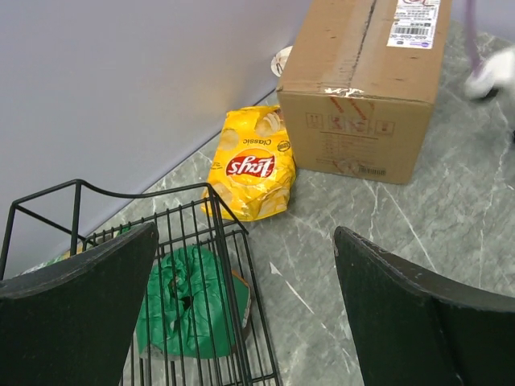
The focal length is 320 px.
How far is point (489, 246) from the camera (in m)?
0.427
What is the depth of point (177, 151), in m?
0.621
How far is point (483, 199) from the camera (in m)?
0.458
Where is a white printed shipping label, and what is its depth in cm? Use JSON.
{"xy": [414, 28], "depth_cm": 39.0}
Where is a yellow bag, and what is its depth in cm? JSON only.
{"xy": [253, 169], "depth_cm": 54.4}
